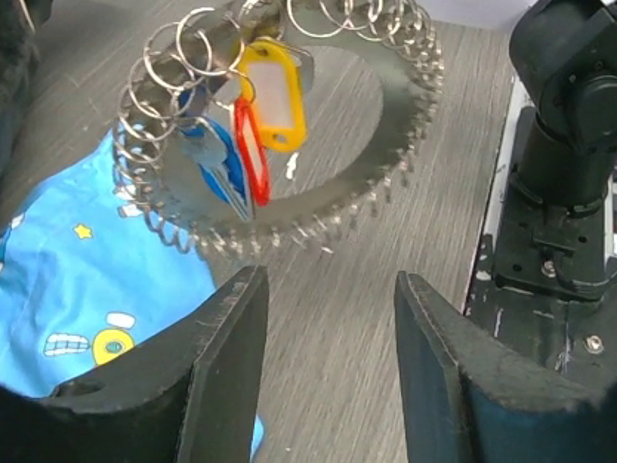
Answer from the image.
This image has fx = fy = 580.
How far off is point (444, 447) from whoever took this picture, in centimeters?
8.2 centimeters
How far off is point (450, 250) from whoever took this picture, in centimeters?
39.5 centimeters
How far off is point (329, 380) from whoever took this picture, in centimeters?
33.0 centimeters
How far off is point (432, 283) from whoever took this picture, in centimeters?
37.6 centimeters
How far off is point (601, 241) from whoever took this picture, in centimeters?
38.7 centimeters
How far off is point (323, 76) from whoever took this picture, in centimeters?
53.5 centimeters
